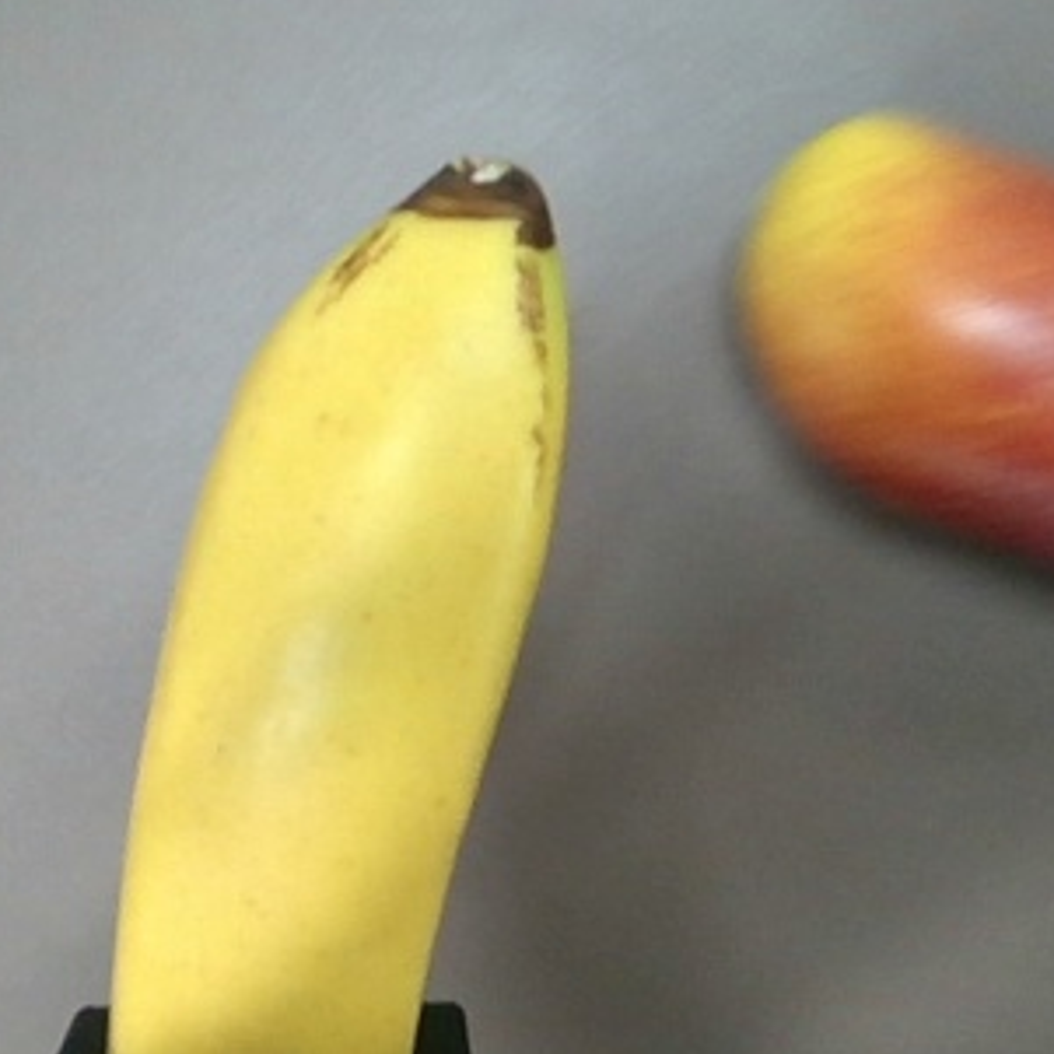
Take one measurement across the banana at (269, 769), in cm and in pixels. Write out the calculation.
Real span ≈ 3.3 cm
Opposite edges: (145, 745), (468, 809)
Span in the image = √((468 − 145)² + (809 − 745)²) = 329 px
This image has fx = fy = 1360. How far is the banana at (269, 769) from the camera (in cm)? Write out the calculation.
Depth = focal length × real span / span in the image = 1360 × 3.3 / 329 = 13.6 cm
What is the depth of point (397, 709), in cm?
12.8
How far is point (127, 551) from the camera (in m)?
0.286
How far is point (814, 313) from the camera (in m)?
0.228
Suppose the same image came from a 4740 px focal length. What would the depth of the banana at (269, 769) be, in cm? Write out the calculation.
Depth = focal length × real span / span in the image = 4740 × 3.3 / 329 = 47.5 cm
